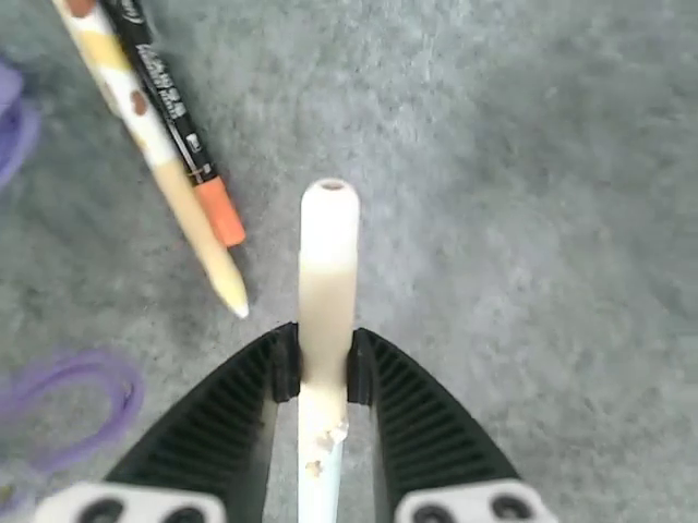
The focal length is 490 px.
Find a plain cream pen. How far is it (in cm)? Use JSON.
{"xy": [328, 258], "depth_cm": 11.3}
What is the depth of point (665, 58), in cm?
17.5
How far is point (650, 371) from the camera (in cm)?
22.2
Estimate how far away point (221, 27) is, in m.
0.170
